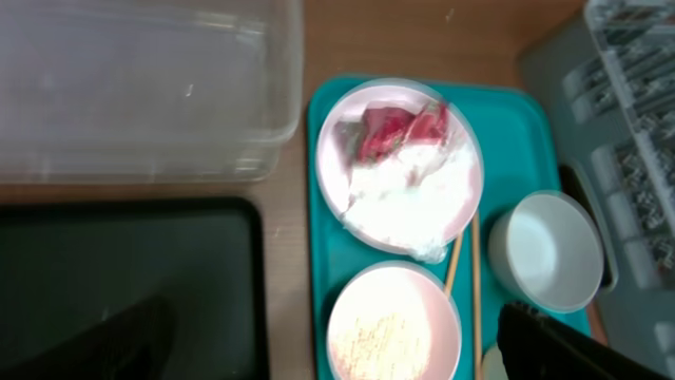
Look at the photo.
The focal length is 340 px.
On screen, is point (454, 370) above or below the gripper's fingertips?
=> Below.
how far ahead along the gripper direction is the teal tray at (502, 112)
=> 363mm.
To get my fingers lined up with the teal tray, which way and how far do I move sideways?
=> Right by 209mm.
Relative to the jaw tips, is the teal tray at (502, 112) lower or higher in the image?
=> Higher.
